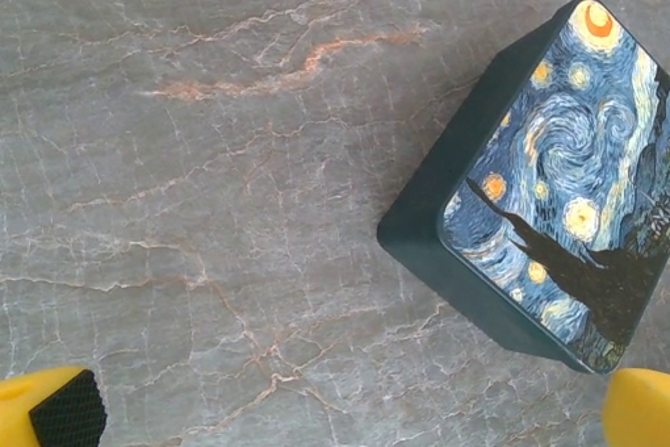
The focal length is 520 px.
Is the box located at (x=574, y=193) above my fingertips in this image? yes
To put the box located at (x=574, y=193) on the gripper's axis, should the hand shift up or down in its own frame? down
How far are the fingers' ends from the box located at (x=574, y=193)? ~0.211 m
